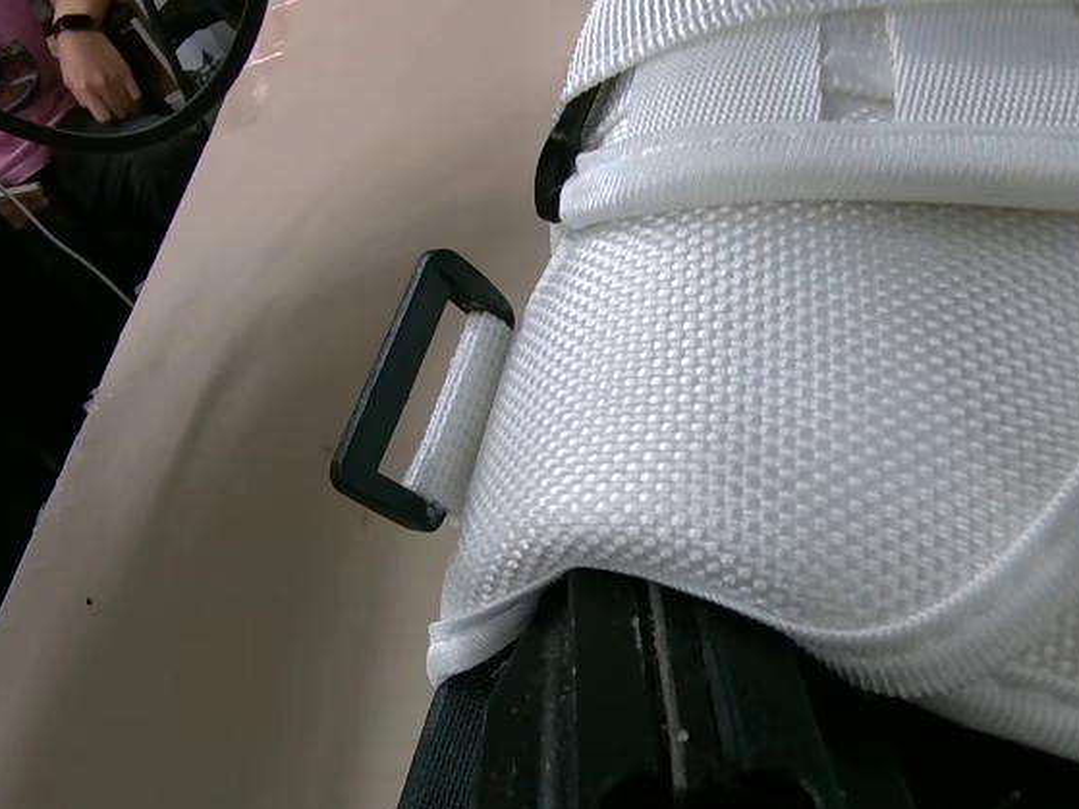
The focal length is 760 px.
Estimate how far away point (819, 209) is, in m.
0.070
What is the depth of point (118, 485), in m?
0.168
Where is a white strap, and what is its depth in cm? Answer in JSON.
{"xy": [441, 468], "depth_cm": 8.0}
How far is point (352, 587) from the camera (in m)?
0.128
